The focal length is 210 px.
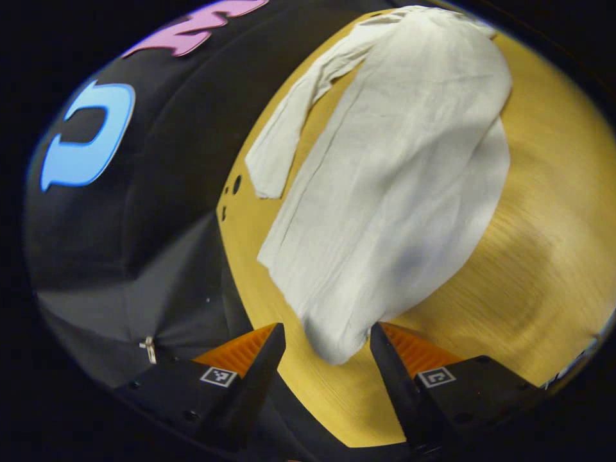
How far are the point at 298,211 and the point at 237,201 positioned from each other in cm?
26.0

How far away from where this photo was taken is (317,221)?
210 mm

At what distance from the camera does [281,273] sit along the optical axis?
0.810ft

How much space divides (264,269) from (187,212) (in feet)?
1.365

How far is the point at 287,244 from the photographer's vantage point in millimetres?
246

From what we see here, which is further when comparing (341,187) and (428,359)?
(341,187)

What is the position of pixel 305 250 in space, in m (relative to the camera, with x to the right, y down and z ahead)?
(-0.003, 0.024, 0.218)

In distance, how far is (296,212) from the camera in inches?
9.53

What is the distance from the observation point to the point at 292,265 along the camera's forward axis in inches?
9.11

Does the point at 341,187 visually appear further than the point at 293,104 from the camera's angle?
No

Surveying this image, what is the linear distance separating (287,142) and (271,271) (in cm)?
22.6

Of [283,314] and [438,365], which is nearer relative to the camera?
[438,365]

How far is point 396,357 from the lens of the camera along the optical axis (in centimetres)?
7.8

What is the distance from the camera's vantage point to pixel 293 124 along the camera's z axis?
0.301m

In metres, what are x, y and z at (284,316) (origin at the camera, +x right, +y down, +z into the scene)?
(-0.031, 0.120, 0.234)

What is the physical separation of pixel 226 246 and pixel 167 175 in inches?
10.84

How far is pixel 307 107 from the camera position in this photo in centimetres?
27.8
